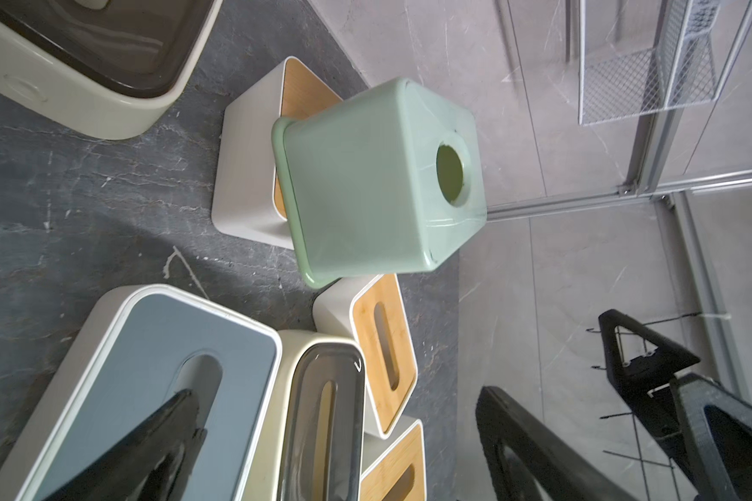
Whether the dark lid at (127, 43) is to the gripper's right. Answer yes or no. No
Report the distance the dark lid at (127, 43) lies ahead of the fingertips along the gripper's heading. 13.5 cm from the fingertips.
In the wrist camera's image, what's the vertical gap between the dark lid at (127, 43) and the gripper's pointing direction? Should be 11.0 cm up.
